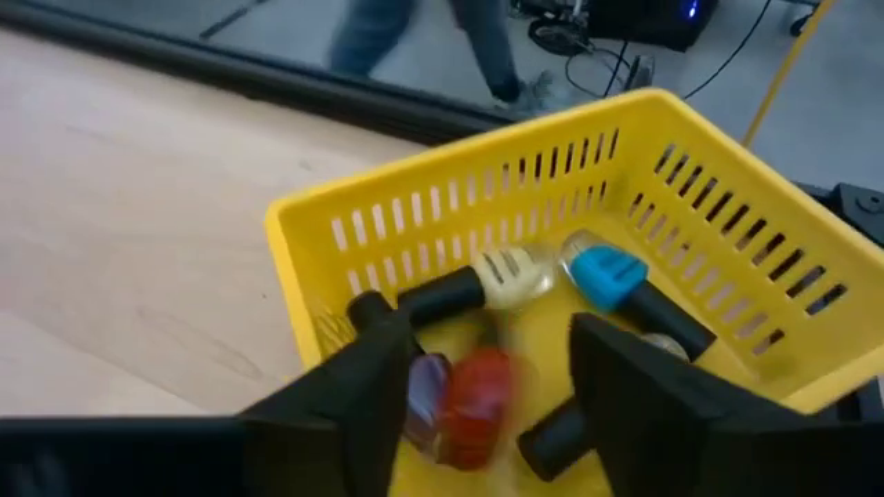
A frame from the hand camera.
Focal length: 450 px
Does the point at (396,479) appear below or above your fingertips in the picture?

Below

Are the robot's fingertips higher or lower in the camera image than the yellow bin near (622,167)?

Lower

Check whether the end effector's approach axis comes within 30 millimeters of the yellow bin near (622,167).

No

